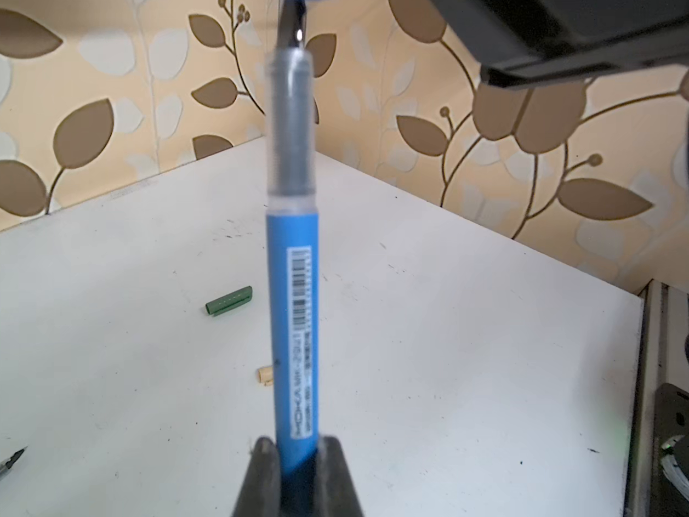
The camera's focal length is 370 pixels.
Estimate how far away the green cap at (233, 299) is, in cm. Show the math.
Real span ≈ 5.6 cm
Edge pixels: (206, 311), (252, 292)
Span in pixels = √((252 - 206)² + (311 - 292)²) = 50 px
Depth = focal length × real span / span in pixels = 370 × 5.6 / 50 = 41.4 cm
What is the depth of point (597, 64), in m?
0.085
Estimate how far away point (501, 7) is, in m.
0.082
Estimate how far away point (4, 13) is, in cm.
43.6
